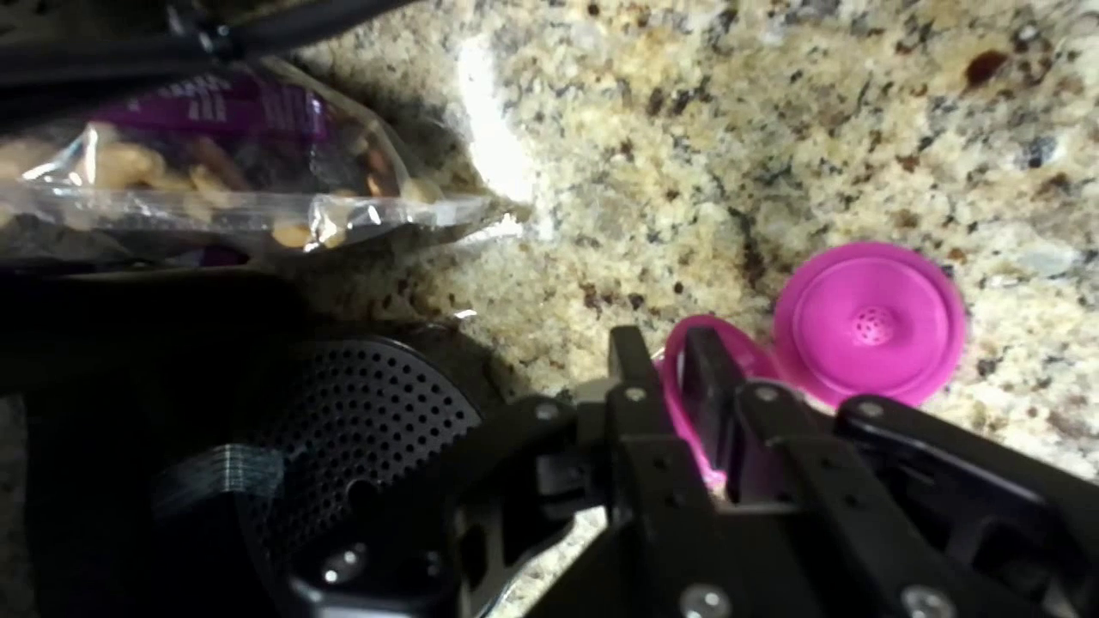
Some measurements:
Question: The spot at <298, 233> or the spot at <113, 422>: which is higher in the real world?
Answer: the spot at <113, 422>

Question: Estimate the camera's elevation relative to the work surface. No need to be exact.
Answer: roughly 22cm

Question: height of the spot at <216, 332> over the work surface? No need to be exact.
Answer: roughly 4cm

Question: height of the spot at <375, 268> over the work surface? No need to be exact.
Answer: roughly 0cm

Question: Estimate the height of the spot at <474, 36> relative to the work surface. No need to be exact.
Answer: roughly 0cm

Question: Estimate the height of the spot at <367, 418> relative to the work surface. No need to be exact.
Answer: roughly 3cm

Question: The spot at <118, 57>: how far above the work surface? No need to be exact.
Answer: roughly 12cm

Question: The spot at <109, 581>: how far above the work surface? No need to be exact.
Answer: roughly 9cm

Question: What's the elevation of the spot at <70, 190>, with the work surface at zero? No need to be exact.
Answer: roughly 10cm

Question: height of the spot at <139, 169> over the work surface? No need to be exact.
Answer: roughly 9cm

